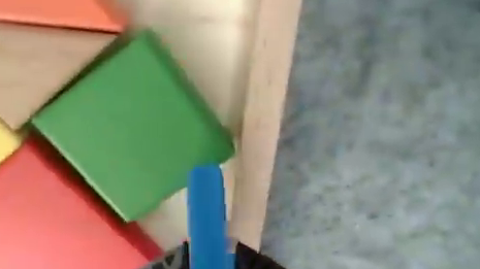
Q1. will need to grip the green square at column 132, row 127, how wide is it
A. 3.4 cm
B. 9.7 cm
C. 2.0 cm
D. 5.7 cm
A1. A. 3.4 cm

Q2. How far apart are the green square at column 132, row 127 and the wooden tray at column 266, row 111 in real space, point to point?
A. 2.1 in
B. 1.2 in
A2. B. 1.2 in

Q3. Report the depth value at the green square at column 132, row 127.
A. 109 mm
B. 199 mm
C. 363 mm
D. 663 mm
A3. A. 109 mm

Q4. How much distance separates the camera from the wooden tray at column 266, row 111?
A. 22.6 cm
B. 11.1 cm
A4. B. 11.1 cm

